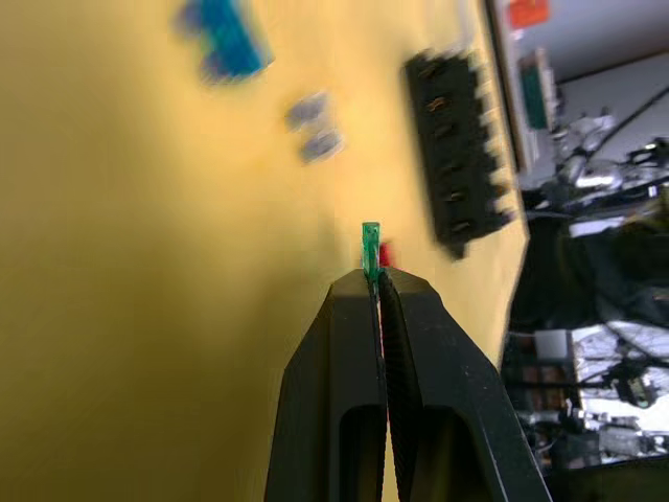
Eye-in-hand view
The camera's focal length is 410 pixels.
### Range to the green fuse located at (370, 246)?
105 millimetres or so.

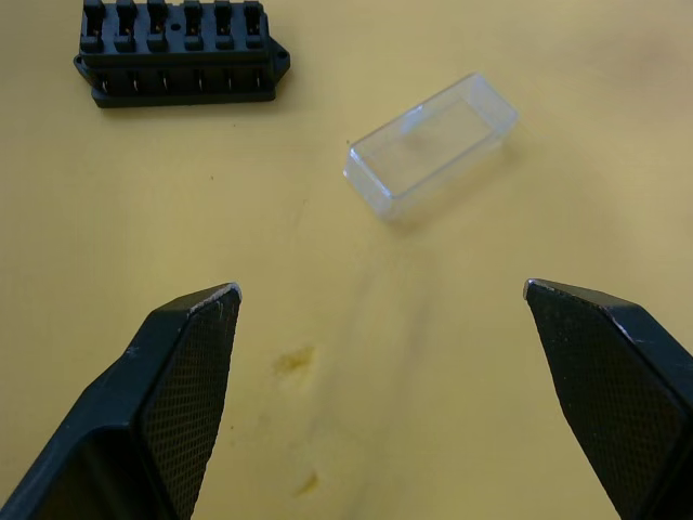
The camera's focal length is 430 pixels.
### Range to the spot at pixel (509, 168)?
224 millimetres or so.

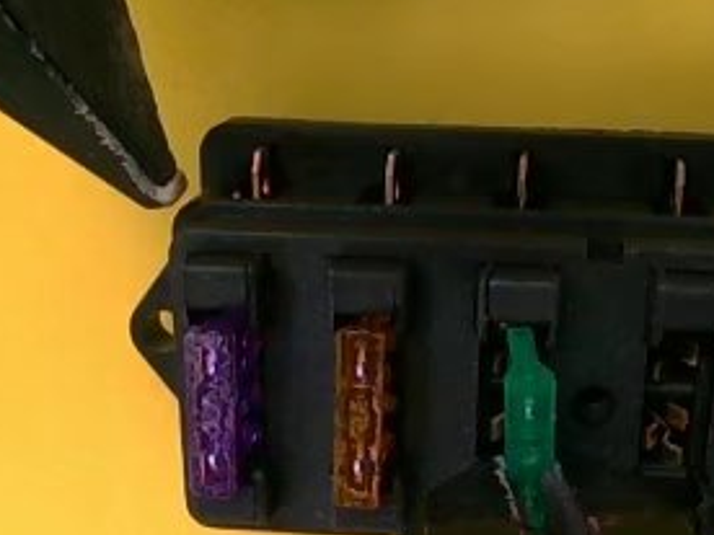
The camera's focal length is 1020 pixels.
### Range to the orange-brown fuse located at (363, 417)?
107 millimetres or so.

